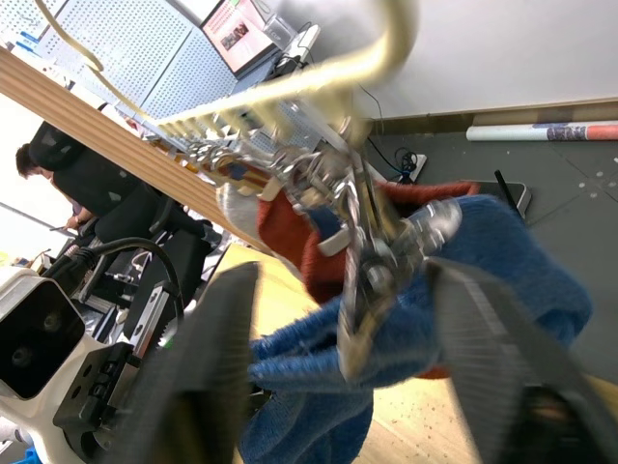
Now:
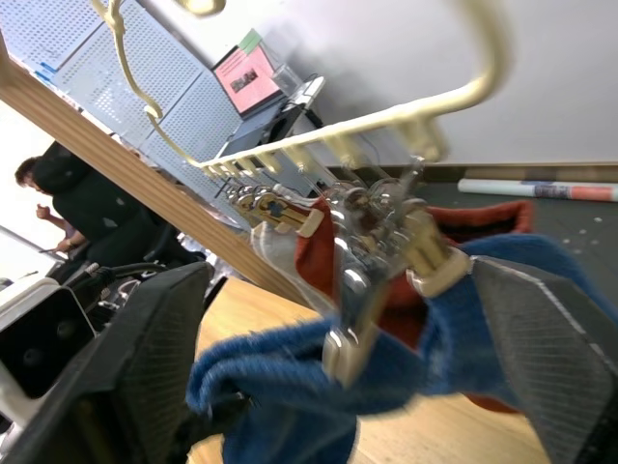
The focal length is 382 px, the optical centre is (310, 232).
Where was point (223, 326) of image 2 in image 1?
hidden
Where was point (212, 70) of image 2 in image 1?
[201, 27]
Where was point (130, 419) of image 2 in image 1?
on the gripper
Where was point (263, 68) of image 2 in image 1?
[253, 20]
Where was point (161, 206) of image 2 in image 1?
[151, 176]
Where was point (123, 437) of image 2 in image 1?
on the gripper
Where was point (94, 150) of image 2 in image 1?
[72, 121]
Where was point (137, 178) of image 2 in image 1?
[123, 148]
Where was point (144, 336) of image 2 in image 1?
on the gripper
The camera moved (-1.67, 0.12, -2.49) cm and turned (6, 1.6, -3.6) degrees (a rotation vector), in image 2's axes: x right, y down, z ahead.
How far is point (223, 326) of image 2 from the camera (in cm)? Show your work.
Match in image 1: hidden, so can't triangulate
Estimated depth ≈ 72.3 cm
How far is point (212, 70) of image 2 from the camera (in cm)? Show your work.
Match in image 1: (201, 27)
Lens distortion: small
Corrected for the turn = (201, 27) rotated by (-6, -1.6, 3.6) degrees = (206, 68)
Parallax in x = 206 - 212 = -6 px, too small to triangulate
Estimated depth ≈ 158.7 cm
